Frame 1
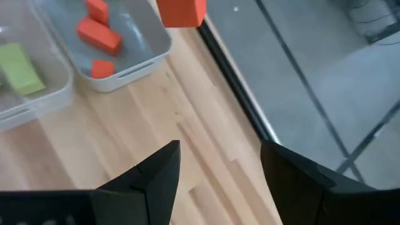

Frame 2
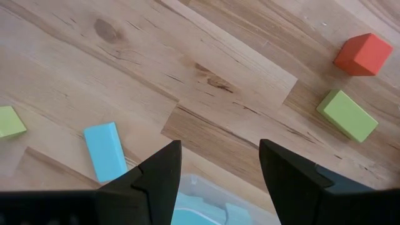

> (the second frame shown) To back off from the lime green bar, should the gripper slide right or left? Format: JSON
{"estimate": "left"}
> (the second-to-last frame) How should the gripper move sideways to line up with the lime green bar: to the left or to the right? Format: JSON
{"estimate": "left"}
